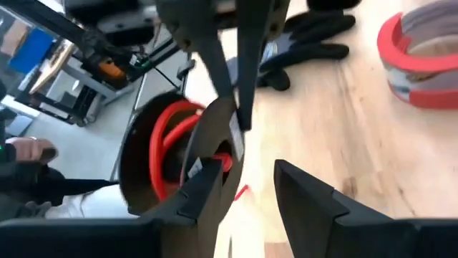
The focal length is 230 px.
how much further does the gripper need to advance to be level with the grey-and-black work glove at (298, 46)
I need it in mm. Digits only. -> 254
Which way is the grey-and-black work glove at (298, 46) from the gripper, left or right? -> right
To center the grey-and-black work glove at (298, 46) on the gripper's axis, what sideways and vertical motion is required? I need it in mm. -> right: 89, up: 46
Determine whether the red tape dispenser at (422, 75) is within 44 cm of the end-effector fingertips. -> yes
